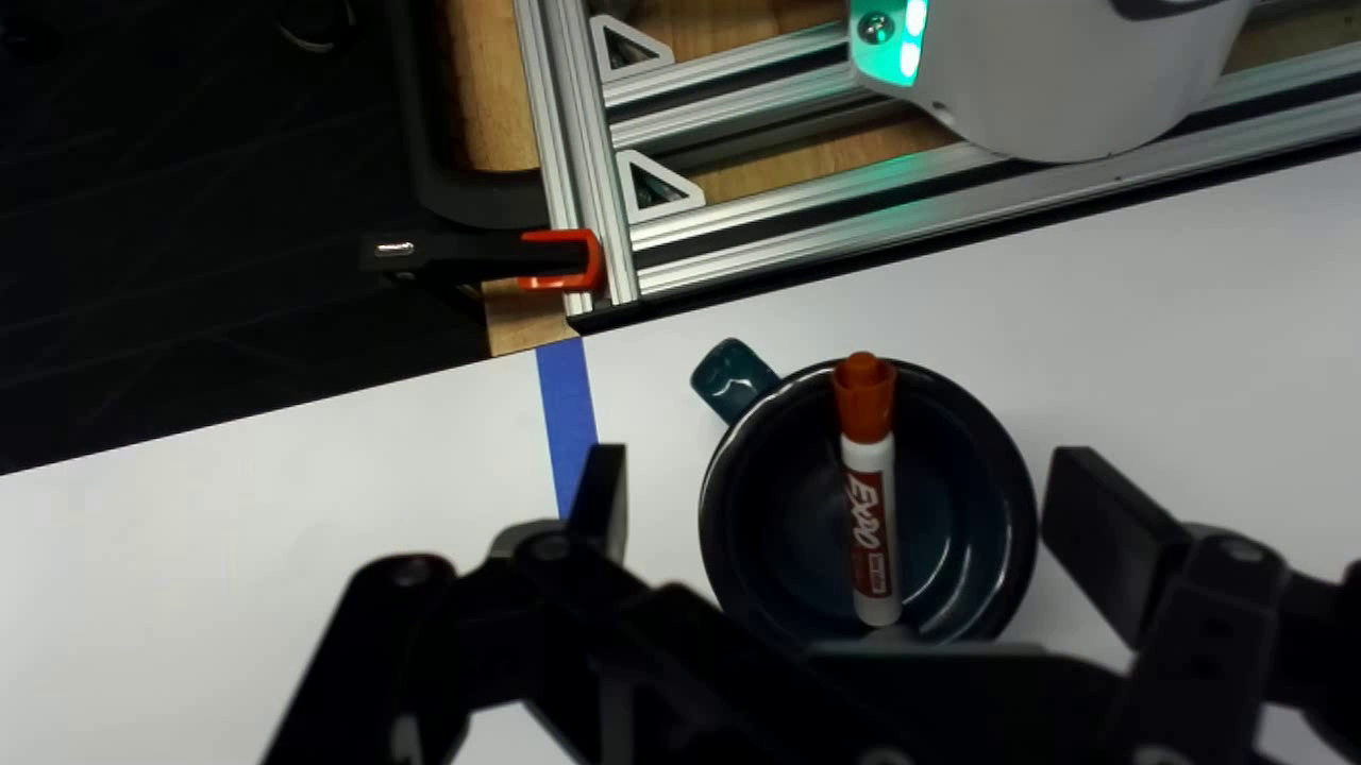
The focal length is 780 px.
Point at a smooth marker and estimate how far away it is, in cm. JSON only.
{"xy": [862, 375], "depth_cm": 23.2}
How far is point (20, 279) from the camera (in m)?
1.42
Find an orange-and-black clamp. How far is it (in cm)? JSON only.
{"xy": [550, 258], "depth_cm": 35.1}
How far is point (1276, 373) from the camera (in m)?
0.31
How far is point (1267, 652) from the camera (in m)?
0.09
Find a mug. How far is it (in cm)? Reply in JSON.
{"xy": [772, 497], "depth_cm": 29.7}
